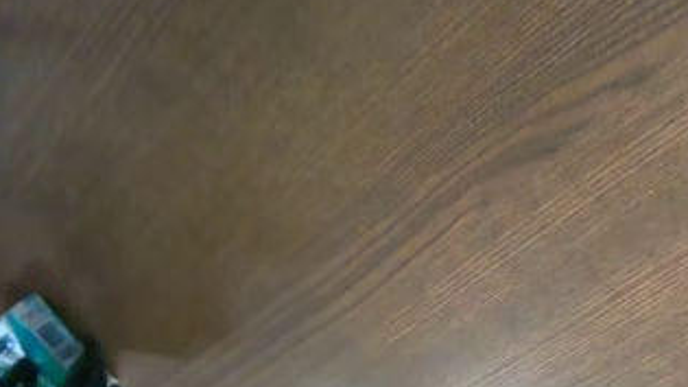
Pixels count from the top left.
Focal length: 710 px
The camera sees the point at [326, 38] at a depth of 34 cm.
Behind the point at [675, 230], at a greater camera distance, sits the point at [116, 106], by 11 cm.
As for the point at [27, 359] and the point at [525, 108], the farther away is the point at [27, 359].
The picture puts the point at [512, 180] at a depth of 32 cm.
Taking depth into account, the point at [512, 180] and the point at [326, 38] are 11 cm apart.
Between the point at [116, 106] and the point at [525, 108], the distance is 22 cm.
Measured from the camera, the point at [525, 130] is 31 cm away.
The distance of the point at [675, 230] from the point at [525, 130] is about 8 cm.
